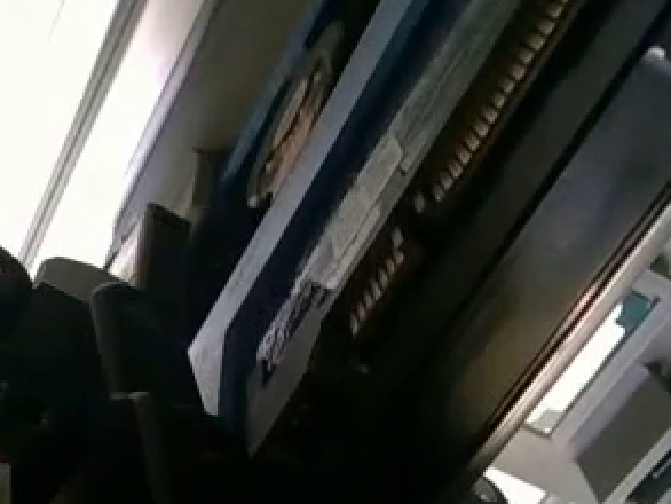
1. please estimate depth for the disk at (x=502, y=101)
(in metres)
That's 0.102 metres.
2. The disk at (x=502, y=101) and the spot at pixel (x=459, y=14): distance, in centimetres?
Best guess: 1.9 centimetres.
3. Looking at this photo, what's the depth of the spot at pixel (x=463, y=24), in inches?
That's 4.4 inches.
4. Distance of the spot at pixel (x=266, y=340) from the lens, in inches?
5.0 inches or so.
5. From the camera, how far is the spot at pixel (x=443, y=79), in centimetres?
Approximately 11.1 centimetres.
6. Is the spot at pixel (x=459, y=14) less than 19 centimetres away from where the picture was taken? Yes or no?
Yes
